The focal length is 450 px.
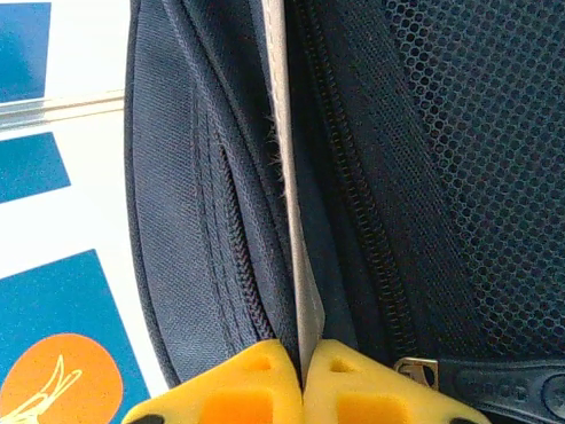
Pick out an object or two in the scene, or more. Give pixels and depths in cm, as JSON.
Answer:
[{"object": "white strip", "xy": [287, 158], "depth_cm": 9.2}]

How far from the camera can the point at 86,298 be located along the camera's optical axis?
2.354 ft

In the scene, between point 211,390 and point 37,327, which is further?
point 37,327

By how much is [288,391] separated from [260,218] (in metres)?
0.035

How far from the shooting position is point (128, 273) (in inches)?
29.74

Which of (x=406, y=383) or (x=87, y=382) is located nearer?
(x=406, y=383)

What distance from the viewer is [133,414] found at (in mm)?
65

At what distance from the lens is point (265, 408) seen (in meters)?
0.072

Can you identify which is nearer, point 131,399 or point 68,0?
point 68,0

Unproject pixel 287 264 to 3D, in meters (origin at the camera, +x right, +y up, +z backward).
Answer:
(0.001, -0.011, -0.091)

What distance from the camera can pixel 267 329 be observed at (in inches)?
3.74

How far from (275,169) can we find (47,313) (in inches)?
27.86

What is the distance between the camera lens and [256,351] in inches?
3.39

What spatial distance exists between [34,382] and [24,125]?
15.49 inches

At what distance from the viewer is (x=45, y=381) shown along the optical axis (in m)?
0.666

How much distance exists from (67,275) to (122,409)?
223 mm

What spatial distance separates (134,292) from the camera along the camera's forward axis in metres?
0.753

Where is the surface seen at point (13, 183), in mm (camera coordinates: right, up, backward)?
(-417, 44, -708)
